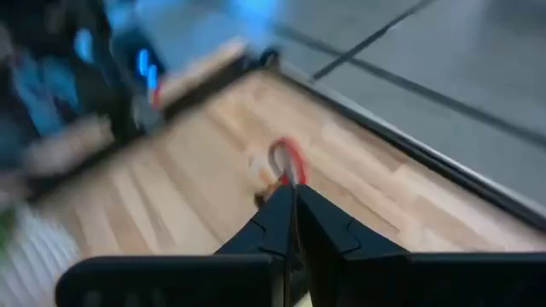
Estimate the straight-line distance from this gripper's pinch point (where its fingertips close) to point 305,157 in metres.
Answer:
0.42

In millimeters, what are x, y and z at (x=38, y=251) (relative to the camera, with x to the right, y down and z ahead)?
(-388, 166, 457)

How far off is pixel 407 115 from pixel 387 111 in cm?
11.6

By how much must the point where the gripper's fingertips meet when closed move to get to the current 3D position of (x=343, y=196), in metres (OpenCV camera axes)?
(0.110, 0.056, 0.358)

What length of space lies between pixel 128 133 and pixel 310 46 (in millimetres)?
1966

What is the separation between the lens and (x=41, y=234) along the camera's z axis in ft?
1.58

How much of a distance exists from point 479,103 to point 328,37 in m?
1.23

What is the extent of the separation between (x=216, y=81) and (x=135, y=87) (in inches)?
7.65

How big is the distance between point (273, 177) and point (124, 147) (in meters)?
0.35

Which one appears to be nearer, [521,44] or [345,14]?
[521,44]

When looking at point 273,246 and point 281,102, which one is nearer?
point 273,246

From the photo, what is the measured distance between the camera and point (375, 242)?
62 mm

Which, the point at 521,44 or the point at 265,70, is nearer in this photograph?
the point at 265,70

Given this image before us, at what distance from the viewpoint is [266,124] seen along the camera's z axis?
23.44 inches

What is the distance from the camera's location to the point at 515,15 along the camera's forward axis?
7.014 feet

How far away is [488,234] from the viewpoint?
15.60 inches

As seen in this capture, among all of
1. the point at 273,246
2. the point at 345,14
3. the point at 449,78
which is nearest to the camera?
the point at 273,246

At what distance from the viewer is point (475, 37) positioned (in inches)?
81.11

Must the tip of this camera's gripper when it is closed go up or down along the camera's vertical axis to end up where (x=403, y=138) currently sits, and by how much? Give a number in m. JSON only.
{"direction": "up", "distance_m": 0.044}

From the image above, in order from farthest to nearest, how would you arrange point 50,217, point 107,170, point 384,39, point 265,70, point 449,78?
point 384,39 > point 449,78 > point 265,70 > point 107,170 > point 50,217

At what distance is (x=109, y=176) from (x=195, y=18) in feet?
9.15

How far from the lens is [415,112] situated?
168.8 cm

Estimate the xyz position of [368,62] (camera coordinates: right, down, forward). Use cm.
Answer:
(72.4, -66.8, 205.9)

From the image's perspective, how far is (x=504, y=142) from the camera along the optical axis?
57.94 inches

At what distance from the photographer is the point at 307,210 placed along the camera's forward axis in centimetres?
8.4

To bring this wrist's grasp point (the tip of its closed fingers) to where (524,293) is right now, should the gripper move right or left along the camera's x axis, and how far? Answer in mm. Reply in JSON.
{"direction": "right", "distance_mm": 23}

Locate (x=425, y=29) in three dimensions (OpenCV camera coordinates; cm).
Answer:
(123.6, -98.9, 221.1)
